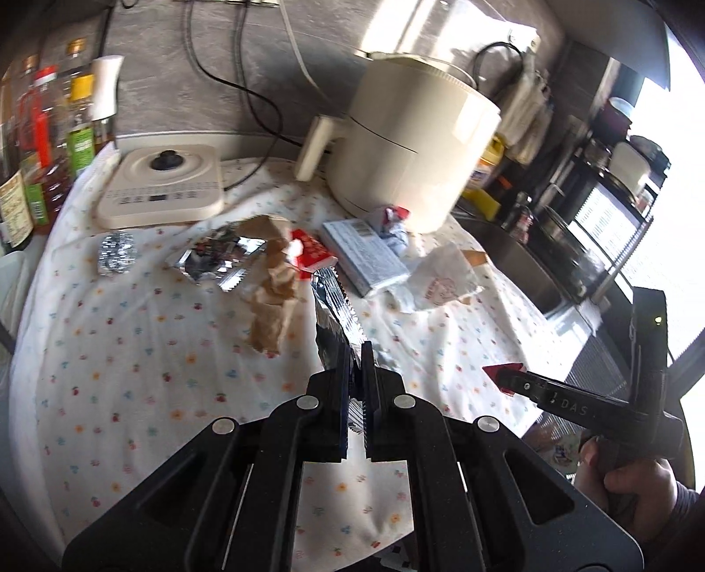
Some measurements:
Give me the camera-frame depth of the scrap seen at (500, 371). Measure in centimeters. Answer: 21.1 cm
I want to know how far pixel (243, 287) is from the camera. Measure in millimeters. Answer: 220 mm
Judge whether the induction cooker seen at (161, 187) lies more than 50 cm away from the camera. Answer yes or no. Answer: no
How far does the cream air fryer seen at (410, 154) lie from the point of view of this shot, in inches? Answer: 12.7 in
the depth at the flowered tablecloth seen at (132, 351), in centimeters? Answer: 15.9 cm
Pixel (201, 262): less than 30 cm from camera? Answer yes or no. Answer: yes
